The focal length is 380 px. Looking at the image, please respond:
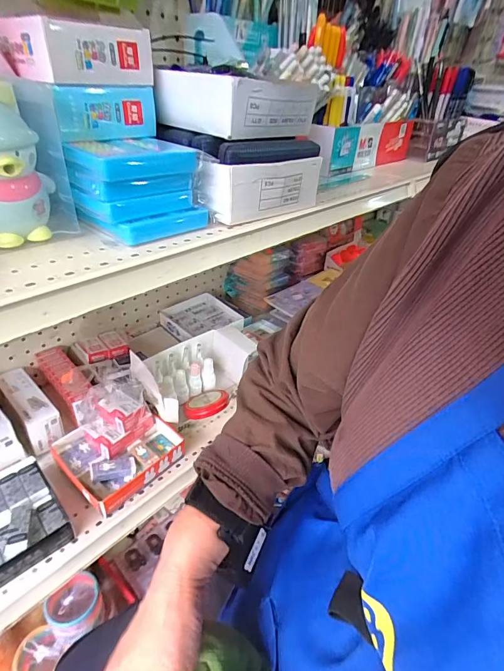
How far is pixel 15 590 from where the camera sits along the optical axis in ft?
1.32

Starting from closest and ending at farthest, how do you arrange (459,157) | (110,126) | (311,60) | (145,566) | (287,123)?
(459,157) → (110,126) → (287,123) → (311,60) → (145,566)

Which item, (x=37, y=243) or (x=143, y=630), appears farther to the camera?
(x=37, y=243)

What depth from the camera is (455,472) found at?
0.543ft

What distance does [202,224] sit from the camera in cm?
40.5

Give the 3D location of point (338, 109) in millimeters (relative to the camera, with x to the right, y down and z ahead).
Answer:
(136, -357, 601)

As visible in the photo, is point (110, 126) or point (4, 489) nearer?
point (110, 126)

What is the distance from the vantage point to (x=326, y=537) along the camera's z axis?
30.0 centimetres

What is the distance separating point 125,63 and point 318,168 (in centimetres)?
23.6

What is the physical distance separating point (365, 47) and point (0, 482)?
934mm

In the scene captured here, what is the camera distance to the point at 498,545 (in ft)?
0.47

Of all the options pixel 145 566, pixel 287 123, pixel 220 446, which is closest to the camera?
pixel 220 446

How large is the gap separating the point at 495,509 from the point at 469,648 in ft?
0.18

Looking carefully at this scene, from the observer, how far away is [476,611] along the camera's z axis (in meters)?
0.14

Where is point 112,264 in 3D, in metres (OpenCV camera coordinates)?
(-0.120, -0.061, 0.327)

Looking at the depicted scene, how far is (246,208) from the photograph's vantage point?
1.384 feet

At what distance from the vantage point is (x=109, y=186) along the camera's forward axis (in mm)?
333

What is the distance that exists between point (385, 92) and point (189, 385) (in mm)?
689

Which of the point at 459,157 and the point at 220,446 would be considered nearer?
the point at 459,157

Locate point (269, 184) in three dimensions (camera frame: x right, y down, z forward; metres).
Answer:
(0.019, -0.167, 0.420)

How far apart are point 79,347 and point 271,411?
1.388 feet

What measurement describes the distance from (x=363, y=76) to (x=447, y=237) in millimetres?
668

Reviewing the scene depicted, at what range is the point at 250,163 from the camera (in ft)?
1.29
